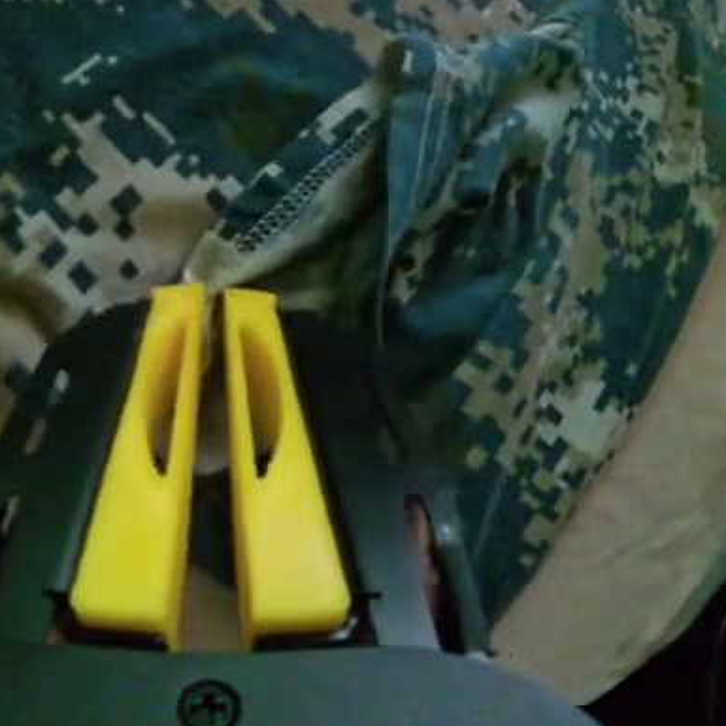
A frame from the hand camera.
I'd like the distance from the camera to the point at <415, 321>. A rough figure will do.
216 mm
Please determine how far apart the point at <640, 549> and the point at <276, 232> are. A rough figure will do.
309 mm
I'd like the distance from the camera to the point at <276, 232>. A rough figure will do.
194 mm
